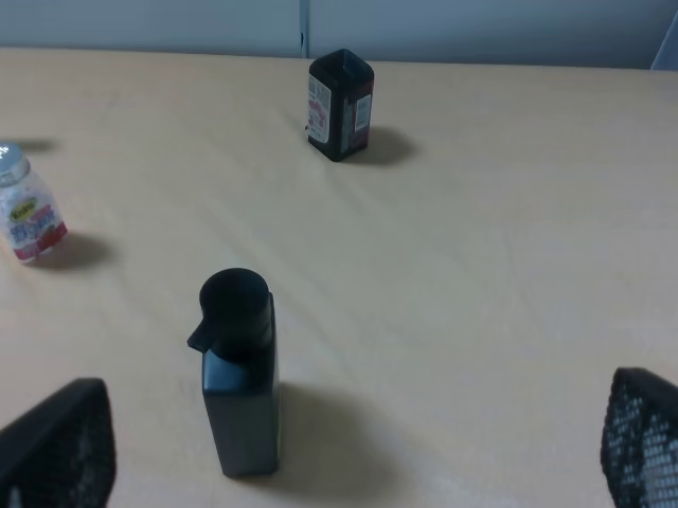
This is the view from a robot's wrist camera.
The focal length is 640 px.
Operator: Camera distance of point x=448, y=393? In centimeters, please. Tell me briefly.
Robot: The range from the camera to point x=448, y=393 is 42.5 cm.
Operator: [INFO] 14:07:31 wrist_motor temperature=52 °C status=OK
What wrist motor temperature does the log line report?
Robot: The log line reports a wrist motor temperature of 52 °C.
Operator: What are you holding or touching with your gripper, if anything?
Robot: Nothing
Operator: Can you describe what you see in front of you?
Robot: I see a pale tabletop with a tall black object with a rounded top near the front, a small clear bottle with a colourful label on the left, and a dark box-shaped container with labels towards the back. Dark textured gripper fingers show at the lower left and right edges. A blue-grey surface runs along the far side of the table.
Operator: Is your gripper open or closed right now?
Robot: My gripper is open, with its two fingers wide apart.
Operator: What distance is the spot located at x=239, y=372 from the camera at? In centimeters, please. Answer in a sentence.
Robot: From where the picture was taken, the spot located at x=239, y=372 is about 31.3 cm away.
